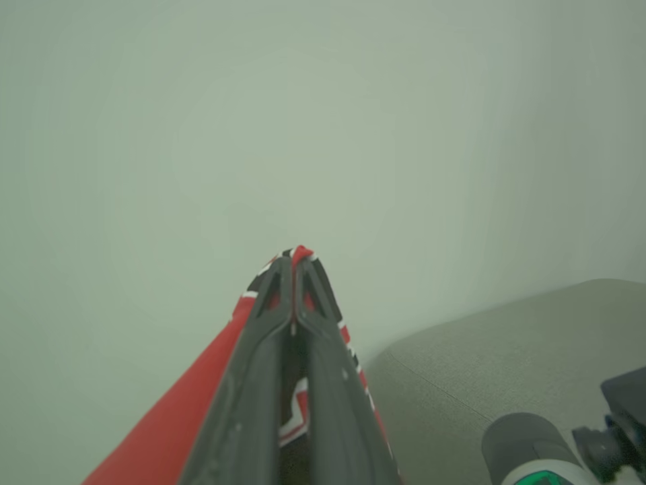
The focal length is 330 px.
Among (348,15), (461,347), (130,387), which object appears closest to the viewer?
(130,387)

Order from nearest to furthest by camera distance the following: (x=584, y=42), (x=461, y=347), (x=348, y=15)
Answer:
(x=348, y=15) < (x=461, y=347) < (x=584, y=42)

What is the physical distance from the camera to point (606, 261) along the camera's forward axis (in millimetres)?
1291

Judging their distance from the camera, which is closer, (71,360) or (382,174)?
(71,360)

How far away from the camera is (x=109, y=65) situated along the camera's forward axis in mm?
405

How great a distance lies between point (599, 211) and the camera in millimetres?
1171

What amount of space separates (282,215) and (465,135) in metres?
0.47

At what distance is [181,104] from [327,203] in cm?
29.7

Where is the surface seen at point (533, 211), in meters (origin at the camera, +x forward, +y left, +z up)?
(0.956, -0.585, 0.086)

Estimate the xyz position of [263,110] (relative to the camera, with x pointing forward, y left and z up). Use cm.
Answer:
(52.7, 9.6, 21.4)

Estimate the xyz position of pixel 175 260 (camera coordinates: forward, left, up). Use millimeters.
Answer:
(491, 232, -28)

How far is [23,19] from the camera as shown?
34.7cm

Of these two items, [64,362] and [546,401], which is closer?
[64,362]

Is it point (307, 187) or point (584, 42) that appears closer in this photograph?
point (307, 187)

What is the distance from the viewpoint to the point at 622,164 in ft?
3.71

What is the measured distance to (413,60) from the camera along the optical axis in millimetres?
661

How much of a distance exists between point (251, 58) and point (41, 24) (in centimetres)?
27.6

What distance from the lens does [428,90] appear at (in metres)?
0.69

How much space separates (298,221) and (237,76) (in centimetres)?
25.4

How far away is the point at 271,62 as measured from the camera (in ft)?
1.71

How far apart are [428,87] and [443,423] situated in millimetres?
630

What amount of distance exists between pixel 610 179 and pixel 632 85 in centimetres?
30.3

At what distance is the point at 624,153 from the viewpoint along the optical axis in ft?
3.63
